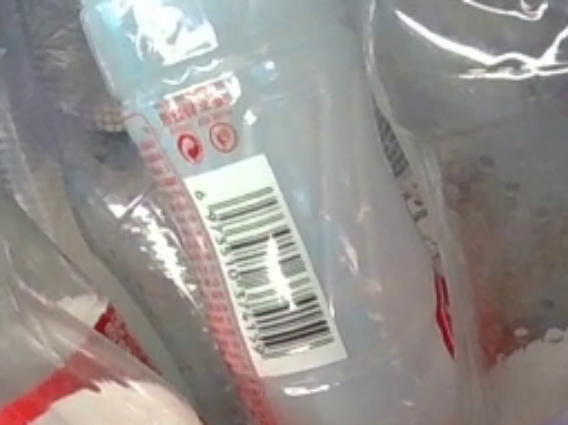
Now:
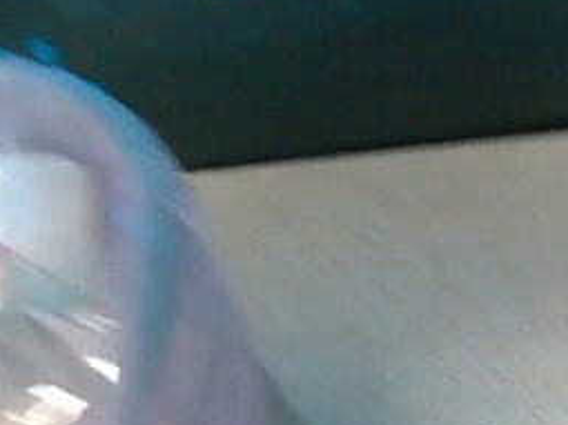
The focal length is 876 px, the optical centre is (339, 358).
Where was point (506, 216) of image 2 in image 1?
out of view
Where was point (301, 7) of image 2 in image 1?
out of view
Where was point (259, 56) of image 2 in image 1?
out of view
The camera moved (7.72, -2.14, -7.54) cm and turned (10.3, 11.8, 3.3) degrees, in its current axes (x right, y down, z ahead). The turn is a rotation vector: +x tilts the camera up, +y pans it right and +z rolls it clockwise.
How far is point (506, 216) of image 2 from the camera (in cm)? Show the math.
Same point in image 1: out of view, so can't triangulate
Depth by eye ≈ 53.7 cm
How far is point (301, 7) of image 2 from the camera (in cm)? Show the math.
Same point in image 1: out of view, so can't triangulate
Depth by eye ≈ 52.8 cm
